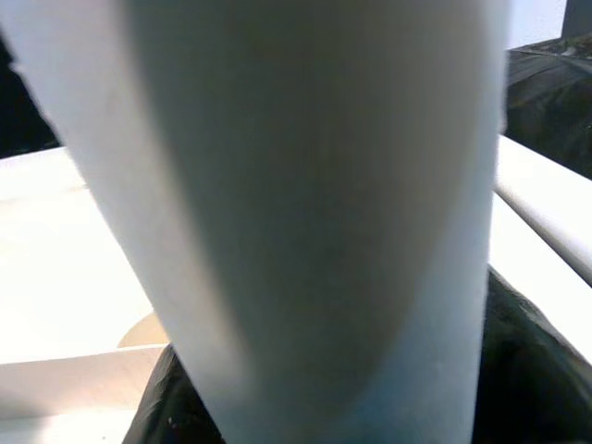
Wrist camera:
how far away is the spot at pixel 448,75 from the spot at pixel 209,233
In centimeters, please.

About 3.5 cm

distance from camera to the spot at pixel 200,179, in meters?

About 0.045 m

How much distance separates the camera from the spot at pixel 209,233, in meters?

About 0.048 m

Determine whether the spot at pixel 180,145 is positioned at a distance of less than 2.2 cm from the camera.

No

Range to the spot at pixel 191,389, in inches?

About 2.5 in

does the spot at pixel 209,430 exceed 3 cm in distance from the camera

Yes

